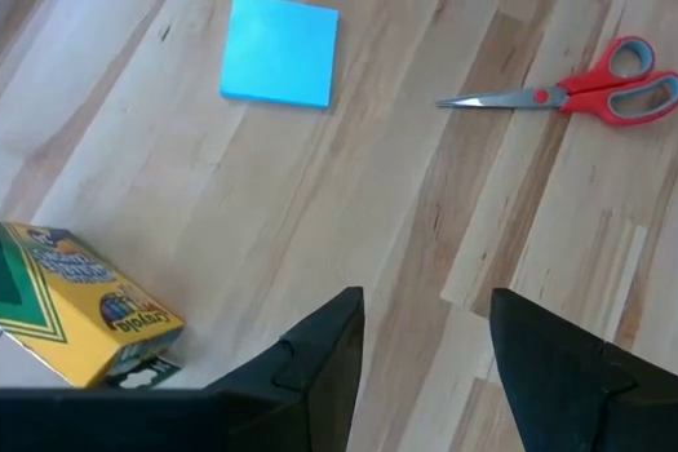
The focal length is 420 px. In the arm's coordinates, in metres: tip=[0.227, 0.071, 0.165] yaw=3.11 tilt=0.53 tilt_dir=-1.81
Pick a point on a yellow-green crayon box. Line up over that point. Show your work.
Yellow-green crayon box: pixel (62, 302)
Going straight down, the gripper lands at: (381, 309)
Error right in the picture ≈ -0.159 m
Error up in the picture ≈ 0.004 m
Picture right, in the arm's axes = (cos(yaw), sin(yaw)) = (cos(3.11), sin(3.11)) = (-1.000, 0.032)
Picture up, in the arm's axes = (-sin(yaw), cos(yaw)) = (-0.032, -1.000)
Move = error right * picture right + error up * picture up = -0.159 * (-1.000, 0.032) + 0.004 * (-0.032, -1.000) = (0.159, -0.009) m
Goal = tip + move = (0.227, 0.071) + (0.159, -0.009) = (0.386, 0.062) m
Length of the move = sqrt(0.159^2 + (-0.009)^2) = 0.159 m
Lined up before the move (within 0.02 m)? 0.159 >= 0.02, so no
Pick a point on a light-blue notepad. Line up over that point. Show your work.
Light-blue notepad: pixel (278, 65)
Going straight down, the gripper lands at: (381, 309)
Error right in the picture ≈ -0.076 m
Error up in the picture ≈ 0.176 m
Picture right, in the arm's axes = (cos(yaw), sin(yaw)) = (cos(3.11), sin(3.11)) = (-1.000, 0.032)
Picture up, in the arm's axes = (-sin(yaw), cos(yaw)) = (-0.032, -1.000)
Move = error right * picture right + error up * picture up = -0.076 * (-1.000, 0.032) + 0.176 * (-0.032, -1.000) = (0.070, -0.178) m
Goal = tip + move = (0.227, 0.071) + (0.070, -0.178) = (0.297, -0.107) m
Length of the move = sqrt(0.070^2 + (-0.178)^2) = 0.191 m
Lined up before the move (within 0.02 m)? 0.191 >= 0.02, so no
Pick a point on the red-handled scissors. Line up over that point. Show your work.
Red-handled scissors: pixel (595, 92)
Going straight down, the gripper lands at: (381, 309)
Error right in the picture ≈ 0.170 m
Error up in the picture ≈ 0.169 m
Picture right, in the arm's axes = (cos(yaw), sin(yaw)) = (cos(3.11), sin(3.11)) = (-1.000, 0.032)
Picture up, in the arm's axes = (-sin(yaw), cos(yaw)) = (-0.032, -1.000)
Move = error right * picture right + error up * picture up = 0.170 * (-1.000, 0.032) + 0.169 * (-0.032, -1.000) = (-0.175, -0.164) m
Goal = tip + move = (0.227, 0.071) + (-0.175, -0.164) = (0.052, -0.093) m
Length of the move = sqrt((-0.175)^2 + (-0.164)^2) = 0.240 m
Lined up before the move (within 0.02 m)? 0.240 >= 0.02, so no
